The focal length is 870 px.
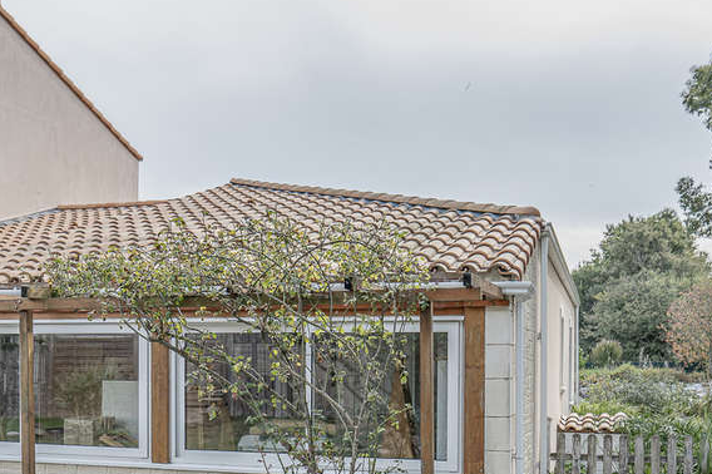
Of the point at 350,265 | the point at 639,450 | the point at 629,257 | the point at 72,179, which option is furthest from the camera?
the point at 629,257

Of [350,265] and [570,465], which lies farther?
[570,465]

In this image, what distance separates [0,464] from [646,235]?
5369cm

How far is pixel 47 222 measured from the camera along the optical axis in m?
13.9

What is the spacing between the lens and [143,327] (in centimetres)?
730

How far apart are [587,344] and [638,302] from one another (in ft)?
14.9

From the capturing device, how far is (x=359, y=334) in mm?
6847

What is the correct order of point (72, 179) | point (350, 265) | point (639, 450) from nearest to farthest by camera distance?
1. point (350, 265)
2. point (639, 450)
3. point (72, 179)

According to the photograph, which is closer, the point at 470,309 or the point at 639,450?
the point at 470,309

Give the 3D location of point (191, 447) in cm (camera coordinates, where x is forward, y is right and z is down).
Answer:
(795, -155, 197)

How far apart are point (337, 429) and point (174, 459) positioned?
69.3 inches

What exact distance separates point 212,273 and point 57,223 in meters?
7.80

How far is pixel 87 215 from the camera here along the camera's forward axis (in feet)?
46.3

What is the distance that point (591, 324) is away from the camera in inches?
1875

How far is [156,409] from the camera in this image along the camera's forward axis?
26.3 ft

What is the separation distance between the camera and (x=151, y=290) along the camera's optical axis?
6.72 metres

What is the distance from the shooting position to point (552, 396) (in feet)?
46.9

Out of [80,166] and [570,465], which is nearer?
[570,465]

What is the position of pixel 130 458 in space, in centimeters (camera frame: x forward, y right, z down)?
(809, -216, 212)

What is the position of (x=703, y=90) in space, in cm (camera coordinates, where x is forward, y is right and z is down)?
(1981, 748, -307)

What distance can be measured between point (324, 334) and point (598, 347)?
35282 mm

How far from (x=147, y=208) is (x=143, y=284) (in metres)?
7.36

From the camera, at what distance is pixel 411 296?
711cm
